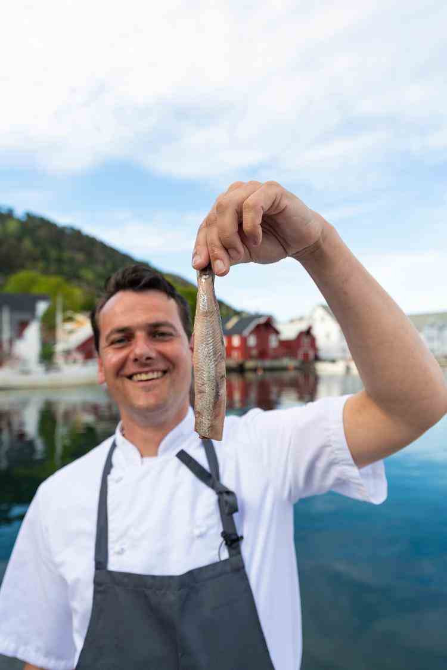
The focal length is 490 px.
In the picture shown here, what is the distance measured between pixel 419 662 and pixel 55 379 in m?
40.6

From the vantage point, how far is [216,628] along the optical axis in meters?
2.48

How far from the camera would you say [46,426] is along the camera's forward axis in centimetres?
2441

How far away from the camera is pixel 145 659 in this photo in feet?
8.20

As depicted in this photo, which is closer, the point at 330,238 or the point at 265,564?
the point at 330,238

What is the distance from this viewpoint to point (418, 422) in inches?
94.0

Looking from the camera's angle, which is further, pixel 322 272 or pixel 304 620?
pixel 304 620

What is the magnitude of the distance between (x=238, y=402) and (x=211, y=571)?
31.4m

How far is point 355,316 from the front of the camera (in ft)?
7.35

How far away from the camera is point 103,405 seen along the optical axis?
32.6 meters

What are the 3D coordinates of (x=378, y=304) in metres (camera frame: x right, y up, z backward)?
(0.71, 0.14, -2.23)

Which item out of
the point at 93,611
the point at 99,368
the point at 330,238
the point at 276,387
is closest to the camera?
the point at 330,238

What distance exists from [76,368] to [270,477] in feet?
145

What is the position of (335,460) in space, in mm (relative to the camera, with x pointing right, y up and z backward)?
(595, -664, -2574)

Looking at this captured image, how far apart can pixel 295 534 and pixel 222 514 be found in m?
7.97

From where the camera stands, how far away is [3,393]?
3897 centimetres

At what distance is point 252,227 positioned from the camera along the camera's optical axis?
66.5 inches

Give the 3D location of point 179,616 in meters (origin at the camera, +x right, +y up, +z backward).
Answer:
(-0.23, -1.42, -2.46)

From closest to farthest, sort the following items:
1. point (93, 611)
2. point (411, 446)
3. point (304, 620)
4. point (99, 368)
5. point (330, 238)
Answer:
point (330, 238) → point (93, 611) → point (99, 368) → point (304, 620) → point (411, 446)

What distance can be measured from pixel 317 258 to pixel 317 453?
3.59ft

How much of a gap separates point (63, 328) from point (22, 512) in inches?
2284

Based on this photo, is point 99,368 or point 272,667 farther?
point 99,368

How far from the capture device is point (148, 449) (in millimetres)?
2998
